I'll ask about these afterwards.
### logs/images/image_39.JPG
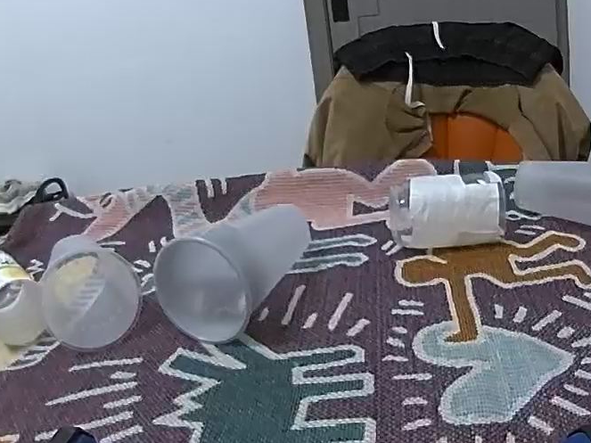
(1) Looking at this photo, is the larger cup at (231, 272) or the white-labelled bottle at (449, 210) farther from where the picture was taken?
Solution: The white-labelled bottle
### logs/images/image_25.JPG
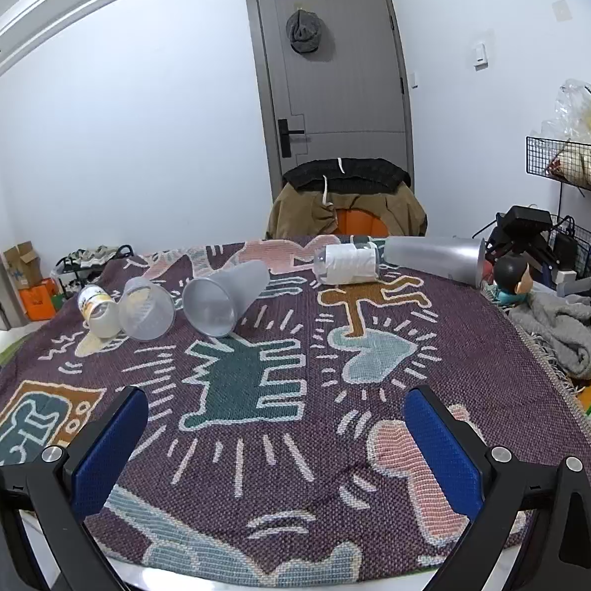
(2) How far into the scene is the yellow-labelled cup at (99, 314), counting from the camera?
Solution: 422 mm
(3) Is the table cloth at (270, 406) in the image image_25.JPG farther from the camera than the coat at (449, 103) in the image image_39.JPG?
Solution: No
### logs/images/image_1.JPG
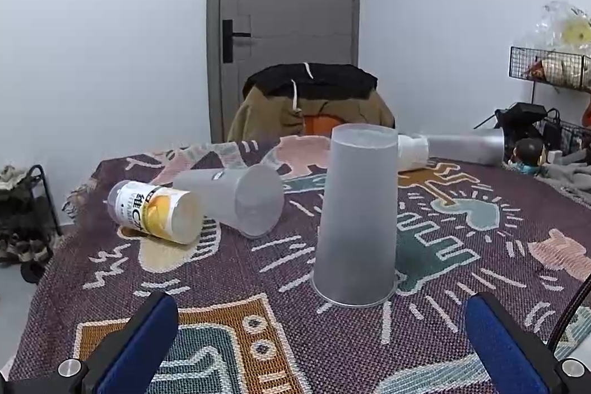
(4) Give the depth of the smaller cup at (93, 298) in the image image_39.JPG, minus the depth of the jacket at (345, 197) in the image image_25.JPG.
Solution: -693 mm
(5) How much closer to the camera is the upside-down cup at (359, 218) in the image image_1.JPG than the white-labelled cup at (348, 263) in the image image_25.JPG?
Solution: 198 mm
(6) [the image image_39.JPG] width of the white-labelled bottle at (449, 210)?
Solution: 65 mm
